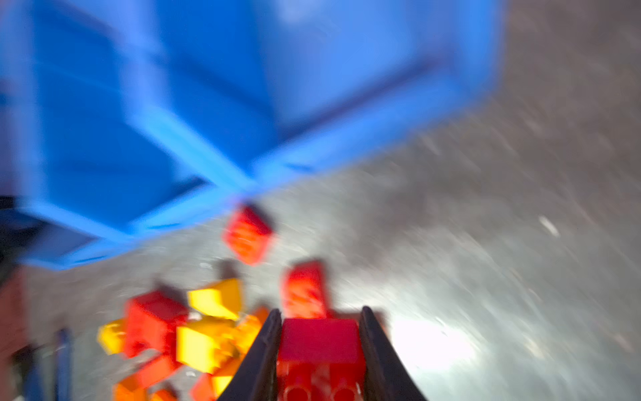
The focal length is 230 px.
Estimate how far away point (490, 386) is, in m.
0.146
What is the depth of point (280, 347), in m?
0.079
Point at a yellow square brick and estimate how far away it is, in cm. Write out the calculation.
Position in the image: (203, 343)
Edges: (176, 345), (233, 345)
Span in pixels = 233 − 176 = 57 px
Physical span ≈ 5.6 cm
Distance = focal length × physical span / span in pixels = 230 × 5.6 / 57 = 22.6 cm
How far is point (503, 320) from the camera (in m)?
0.144
